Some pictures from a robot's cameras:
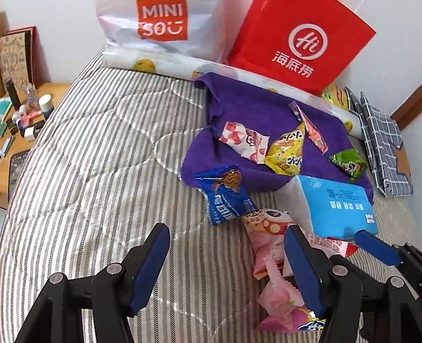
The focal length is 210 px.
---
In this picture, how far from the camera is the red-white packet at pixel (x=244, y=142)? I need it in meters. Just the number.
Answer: 0.290
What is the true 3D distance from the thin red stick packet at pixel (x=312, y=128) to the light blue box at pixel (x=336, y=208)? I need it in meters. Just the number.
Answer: 0.209
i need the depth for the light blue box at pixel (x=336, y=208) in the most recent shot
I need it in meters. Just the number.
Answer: 0.228
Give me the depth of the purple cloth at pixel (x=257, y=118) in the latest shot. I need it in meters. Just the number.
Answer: 0.370
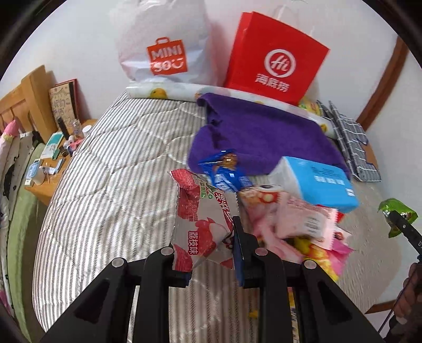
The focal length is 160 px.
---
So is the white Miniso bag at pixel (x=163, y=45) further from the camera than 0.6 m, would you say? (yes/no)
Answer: No.
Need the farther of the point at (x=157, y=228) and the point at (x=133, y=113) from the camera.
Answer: point at (x=133, y=113)
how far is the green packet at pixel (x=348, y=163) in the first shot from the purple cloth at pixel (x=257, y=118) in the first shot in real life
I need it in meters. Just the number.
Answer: 0.191
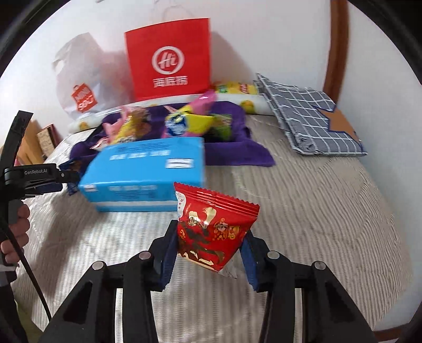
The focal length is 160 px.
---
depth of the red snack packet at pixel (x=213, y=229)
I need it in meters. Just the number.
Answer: 0.094
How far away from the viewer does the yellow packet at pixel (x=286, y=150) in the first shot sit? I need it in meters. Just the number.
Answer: 0.278
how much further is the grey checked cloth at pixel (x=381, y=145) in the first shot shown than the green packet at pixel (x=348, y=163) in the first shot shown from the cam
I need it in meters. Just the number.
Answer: 0.072
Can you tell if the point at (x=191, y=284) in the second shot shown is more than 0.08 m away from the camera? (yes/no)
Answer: Yes.
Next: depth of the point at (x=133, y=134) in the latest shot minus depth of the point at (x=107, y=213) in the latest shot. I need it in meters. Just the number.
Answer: 0.064
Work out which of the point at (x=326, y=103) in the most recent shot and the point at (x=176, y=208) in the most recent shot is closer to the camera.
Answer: point at (x=176, y=208) in the most recent shot
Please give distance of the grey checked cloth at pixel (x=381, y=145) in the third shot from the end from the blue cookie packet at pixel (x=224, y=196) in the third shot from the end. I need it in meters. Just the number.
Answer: 0.457
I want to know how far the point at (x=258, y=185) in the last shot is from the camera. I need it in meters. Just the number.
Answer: 0.226
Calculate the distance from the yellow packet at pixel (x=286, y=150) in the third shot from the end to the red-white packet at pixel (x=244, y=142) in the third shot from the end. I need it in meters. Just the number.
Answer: 0.061
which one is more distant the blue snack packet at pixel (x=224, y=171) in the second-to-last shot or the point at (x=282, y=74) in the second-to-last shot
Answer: point at (x=282, y=74) in the second-to-last shot
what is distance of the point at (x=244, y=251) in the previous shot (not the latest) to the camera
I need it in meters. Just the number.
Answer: 0.078
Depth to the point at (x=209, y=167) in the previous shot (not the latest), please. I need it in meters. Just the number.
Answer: 0.217
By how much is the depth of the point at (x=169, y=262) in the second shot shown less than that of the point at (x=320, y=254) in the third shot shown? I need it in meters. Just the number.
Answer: 0.073
